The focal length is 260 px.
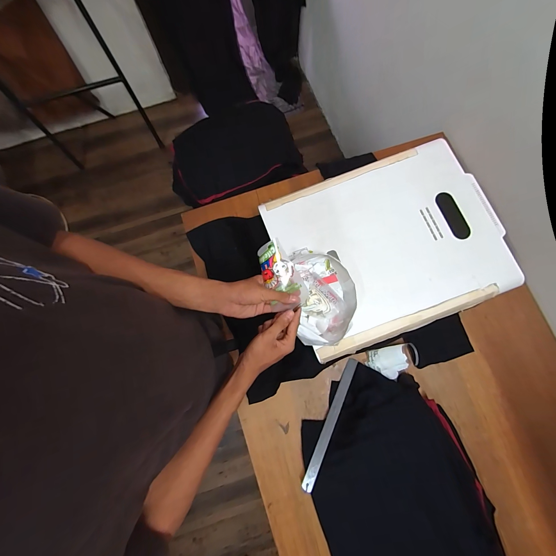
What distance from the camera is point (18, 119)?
1.46 metres

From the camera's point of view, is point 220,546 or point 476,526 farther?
point 220,546

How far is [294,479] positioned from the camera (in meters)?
0.67

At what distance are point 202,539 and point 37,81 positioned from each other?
97.58 inches

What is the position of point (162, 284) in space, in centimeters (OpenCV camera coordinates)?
(-18.5, 1.0, 42.0)

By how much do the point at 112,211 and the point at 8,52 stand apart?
81.4cm

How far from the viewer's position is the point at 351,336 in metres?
0.58

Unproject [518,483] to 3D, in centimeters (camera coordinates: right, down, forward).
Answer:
(60.3, 51.6, 65.8)

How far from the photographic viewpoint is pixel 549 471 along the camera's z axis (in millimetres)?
684

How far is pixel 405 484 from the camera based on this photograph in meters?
0.67

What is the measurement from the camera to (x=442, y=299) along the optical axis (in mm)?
585

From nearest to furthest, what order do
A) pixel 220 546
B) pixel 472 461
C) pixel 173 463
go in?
pixel 173 463 < pixel 472 461 < pixel 220 546

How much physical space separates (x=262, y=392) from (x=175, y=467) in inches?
13.35

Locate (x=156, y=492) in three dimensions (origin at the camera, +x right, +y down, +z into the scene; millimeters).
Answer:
(-173, 305, 375)

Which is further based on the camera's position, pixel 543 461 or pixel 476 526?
pixel 543 461

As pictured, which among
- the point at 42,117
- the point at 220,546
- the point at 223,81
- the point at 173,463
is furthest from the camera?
the point at 223,81

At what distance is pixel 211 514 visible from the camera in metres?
1.34

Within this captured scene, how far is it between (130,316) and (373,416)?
23.40 inches

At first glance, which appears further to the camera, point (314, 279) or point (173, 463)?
point (314, 279)

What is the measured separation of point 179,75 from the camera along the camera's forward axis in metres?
1.73

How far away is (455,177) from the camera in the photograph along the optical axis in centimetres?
64.9

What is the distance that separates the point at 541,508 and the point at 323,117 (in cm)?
206.9

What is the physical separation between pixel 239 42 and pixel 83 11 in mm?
829
